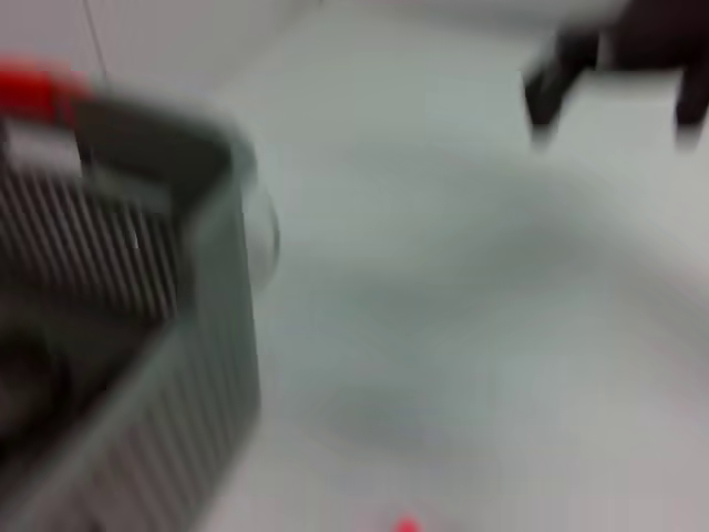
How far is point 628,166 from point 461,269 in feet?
0.70

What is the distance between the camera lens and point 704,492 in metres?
0.38

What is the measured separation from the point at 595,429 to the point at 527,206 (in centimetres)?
21.9

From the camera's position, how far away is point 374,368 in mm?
443

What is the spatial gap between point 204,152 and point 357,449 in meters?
0.20

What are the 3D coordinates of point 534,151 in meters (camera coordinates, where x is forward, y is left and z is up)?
(0.630, -0.174, 0.110)

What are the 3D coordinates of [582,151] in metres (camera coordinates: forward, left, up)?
(0.630, -0.218, 0.110)

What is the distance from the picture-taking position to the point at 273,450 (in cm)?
39.9

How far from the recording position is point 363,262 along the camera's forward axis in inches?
20.46

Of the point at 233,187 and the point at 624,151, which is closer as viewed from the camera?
the point at 233,187

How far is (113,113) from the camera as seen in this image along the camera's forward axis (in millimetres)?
332

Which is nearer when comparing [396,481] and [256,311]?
[396,481]

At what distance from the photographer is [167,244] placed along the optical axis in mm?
390

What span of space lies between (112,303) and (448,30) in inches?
21.71

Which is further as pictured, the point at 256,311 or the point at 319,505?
the point at 256,311

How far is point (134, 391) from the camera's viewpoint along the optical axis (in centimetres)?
24.6

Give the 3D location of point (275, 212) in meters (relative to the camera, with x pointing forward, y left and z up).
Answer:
(0.564, 0.060, 0.048)

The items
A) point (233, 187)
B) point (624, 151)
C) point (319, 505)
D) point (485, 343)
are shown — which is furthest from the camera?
point (624, 151)

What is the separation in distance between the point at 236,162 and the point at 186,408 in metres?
0.11

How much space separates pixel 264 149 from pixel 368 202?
0.12 metres

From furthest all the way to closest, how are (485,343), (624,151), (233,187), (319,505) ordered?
(624,151), (485,343), (319,505), (233,187)

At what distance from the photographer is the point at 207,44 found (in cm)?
66.2

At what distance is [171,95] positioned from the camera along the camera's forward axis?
2.068 ft
